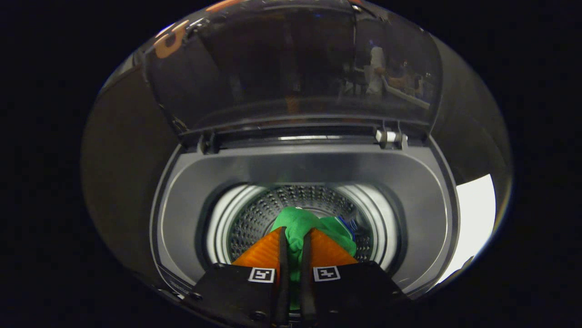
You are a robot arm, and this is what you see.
Seen from the camera, which is farther off, the spot at x=200, y=154 or the spot at x=245, y=199?
The spot at x=245, y=199.

What's the depth to the spot at x=181, y=146, in centimeters?
20.2 cm.

Camera-to-spot at x=307, y=58 range, in centimeters?
11.3 cm.

Along the viewing direction, how far away is the spot at x=235, y=111, in centimeters?
16.9 cm.

distance from the spot at x=330, y=77 to the spot at x=181, y=146, in centimeters?
25.7 cm.

